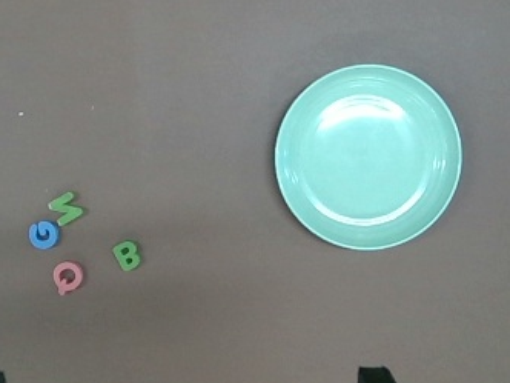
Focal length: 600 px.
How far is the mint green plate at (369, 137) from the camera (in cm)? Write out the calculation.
Physical size ≈ 19.7 cm
Opposite edges: (275, 157), (461, 157)
Apparent size = 461 − 275 = 186 px
Depth = focal length × physical size / apparent size = 600 × 19.7 / 186 = 63.5 cm
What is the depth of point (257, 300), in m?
0.670
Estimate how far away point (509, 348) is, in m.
0.662
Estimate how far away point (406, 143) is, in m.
0.651
